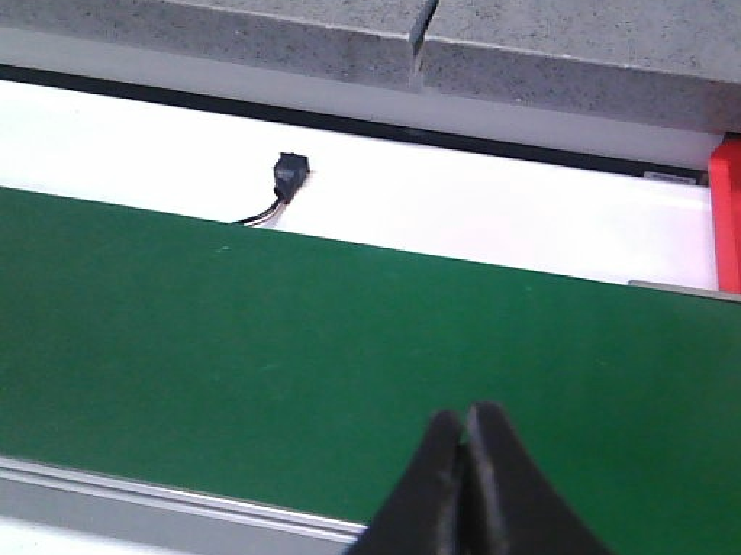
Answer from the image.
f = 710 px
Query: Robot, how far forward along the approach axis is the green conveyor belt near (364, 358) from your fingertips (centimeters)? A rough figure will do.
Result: 20 centimeters
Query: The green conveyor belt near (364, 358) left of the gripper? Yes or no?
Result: Yes
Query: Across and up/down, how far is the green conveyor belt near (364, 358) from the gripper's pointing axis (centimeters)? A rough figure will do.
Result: Left 5 centimeters; down 9 centimeters
